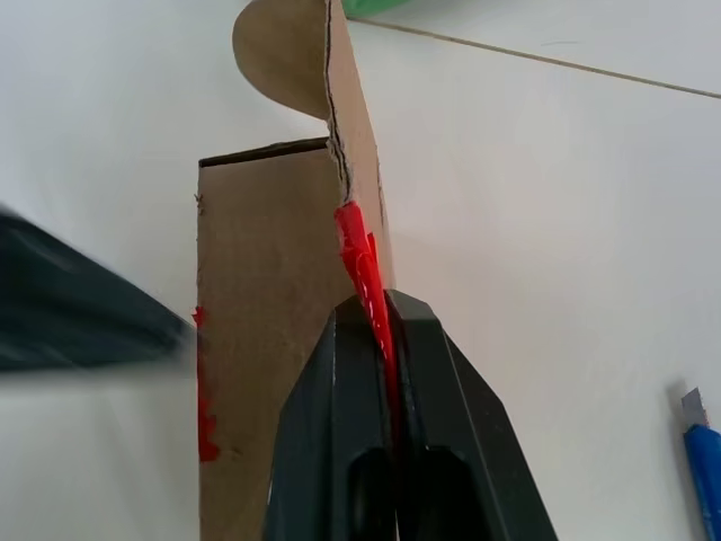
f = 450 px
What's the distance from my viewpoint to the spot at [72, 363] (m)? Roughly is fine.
~0.09 metres
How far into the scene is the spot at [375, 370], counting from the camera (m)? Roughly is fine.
~0.06 metres
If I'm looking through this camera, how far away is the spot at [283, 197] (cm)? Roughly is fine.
~13 centimetres
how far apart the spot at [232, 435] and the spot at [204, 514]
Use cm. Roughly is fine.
~2 centimetres
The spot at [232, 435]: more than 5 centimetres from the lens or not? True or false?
True
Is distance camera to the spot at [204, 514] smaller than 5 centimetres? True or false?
False
